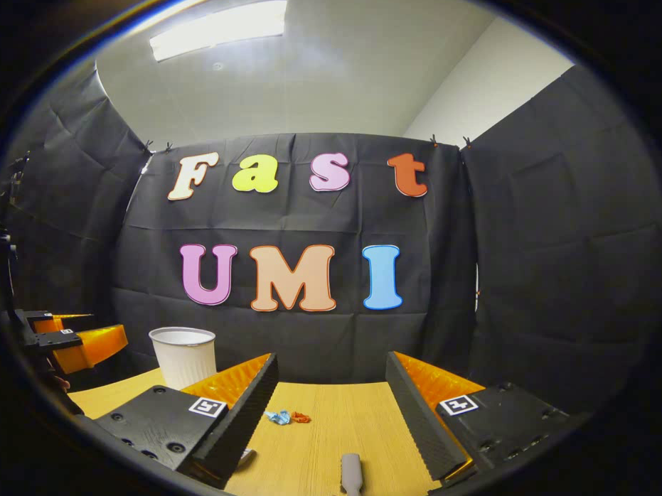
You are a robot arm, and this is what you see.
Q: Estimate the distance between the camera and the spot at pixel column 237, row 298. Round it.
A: 102 cm
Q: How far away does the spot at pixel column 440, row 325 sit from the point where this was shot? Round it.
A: 108 cm
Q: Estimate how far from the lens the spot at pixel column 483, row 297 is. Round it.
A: 113 cm
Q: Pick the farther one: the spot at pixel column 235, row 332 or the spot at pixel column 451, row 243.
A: the spot at pixel column 451, row 243
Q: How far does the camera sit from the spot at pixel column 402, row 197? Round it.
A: 125 cm
